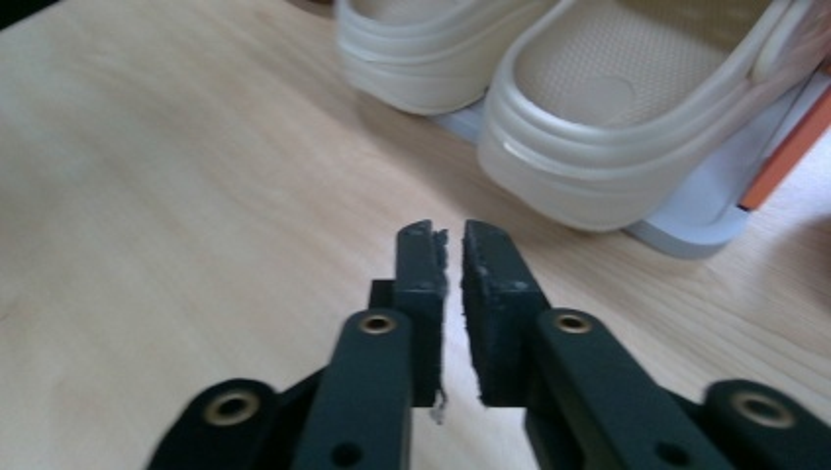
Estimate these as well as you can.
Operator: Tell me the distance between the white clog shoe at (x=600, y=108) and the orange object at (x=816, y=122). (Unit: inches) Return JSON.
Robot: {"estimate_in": 3.0}
